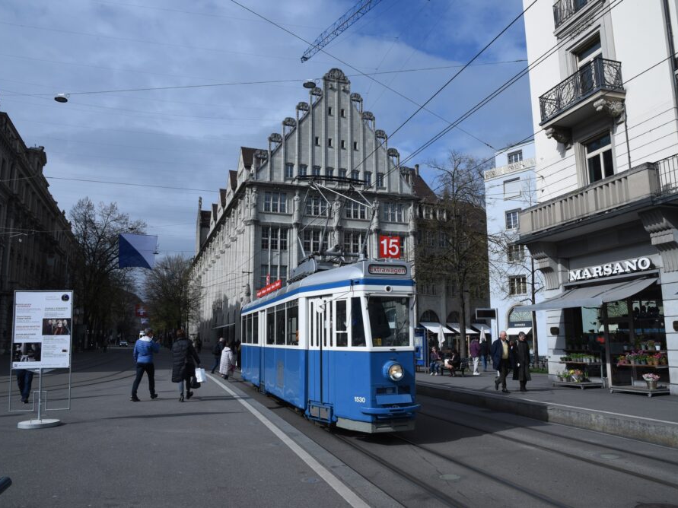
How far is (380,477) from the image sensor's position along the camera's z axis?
695 centimetres

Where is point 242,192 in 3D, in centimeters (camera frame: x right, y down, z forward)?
(-976, -627, 5697)

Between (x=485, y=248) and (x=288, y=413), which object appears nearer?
(x=288, y=413)

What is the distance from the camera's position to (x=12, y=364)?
10.6m

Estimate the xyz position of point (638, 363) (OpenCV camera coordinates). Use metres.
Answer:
(8.38, 3.07, 15.84)

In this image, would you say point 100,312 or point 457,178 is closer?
point 457,178

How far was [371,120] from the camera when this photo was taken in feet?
190

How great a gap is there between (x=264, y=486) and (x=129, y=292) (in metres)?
62.3

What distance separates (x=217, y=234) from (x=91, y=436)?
7035cm

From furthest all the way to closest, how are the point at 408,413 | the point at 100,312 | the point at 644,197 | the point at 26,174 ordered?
the point at 100,312
the point at 26,174
the point at 644,197
the point at 408,413

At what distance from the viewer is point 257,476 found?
663 cm

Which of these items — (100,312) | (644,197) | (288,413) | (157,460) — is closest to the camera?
(157,460)

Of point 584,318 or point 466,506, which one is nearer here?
point 466,506

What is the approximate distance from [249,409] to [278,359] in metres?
1.25

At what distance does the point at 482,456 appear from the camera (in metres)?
8.21

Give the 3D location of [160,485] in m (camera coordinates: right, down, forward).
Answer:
(-1.96, 2.54, 6.17)

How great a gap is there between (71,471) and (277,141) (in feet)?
164

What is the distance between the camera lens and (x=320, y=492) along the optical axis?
600 centimetres

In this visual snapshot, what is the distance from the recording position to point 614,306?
57.1ft

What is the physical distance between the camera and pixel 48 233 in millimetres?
63396

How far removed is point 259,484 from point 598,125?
16.0 metres

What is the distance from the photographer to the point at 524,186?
3811 centimetres

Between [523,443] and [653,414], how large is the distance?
11.6 feet
